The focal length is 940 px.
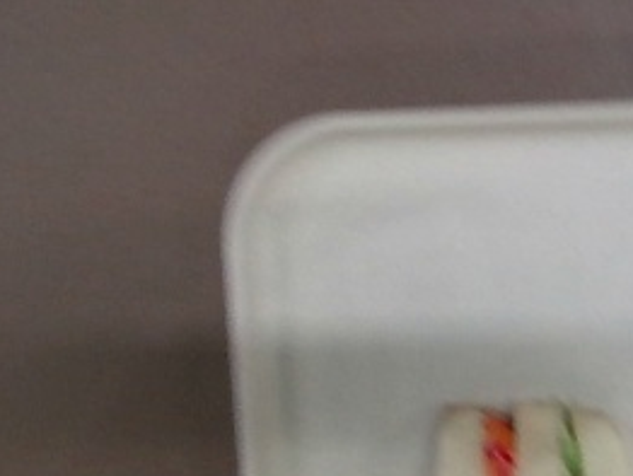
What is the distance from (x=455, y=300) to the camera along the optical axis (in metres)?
0.25

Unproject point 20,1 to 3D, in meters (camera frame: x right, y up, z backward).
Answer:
(-0.079, 0.064, -0.284)

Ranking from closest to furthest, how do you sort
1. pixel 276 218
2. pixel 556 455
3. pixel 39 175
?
pixel 556 455 → pixel 276 218 → pixel 39 175

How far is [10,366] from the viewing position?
293mm

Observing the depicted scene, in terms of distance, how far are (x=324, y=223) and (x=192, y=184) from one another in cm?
4.0

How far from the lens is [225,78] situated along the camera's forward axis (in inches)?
10.57

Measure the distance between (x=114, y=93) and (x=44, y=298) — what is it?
0.205 ft

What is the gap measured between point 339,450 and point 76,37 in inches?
5.33

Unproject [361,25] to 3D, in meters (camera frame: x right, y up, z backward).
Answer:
(0.013, 0.056, -0.256)

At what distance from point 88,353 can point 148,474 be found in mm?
39

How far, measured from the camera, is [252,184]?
26.1cm

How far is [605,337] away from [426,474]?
2.48 inches

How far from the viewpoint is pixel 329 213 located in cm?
25.8

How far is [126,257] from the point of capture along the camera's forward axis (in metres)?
0.28

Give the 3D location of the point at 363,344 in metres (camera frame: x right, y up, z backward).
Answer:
(0.013, -0.029, -0.259)

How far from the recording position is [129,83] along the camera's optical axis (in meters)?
0.28

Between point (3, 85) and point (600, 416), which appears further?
point (3, 85)

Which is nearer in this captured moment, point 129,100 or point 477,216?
point 477,216

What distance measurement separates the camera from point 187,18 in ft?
0.89

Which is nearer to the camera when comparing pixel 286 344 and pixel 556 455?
pixel 556 455

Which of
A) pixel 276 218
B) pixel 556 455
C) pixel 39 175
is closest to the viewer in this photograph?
pixel 556 455

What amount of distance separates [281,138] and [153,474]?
0.10 meters

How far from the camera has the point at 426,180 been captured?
0.25 metres
